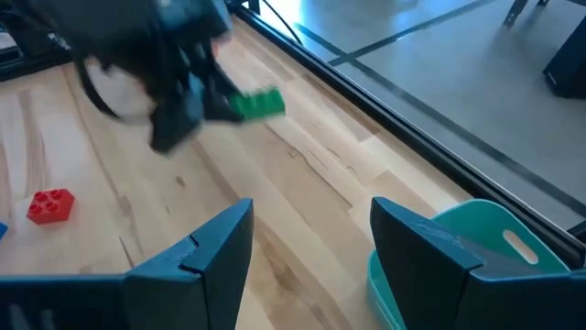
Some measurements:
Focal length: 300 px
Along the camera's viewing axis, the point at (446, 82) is 189 centimetres out.
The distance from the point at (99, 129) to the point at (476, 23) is 285 centimetres.
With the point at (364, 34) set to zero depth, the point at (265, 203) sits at -188 centimetres.
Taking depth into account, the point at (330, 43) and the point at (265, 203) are 203 centimetres apart.
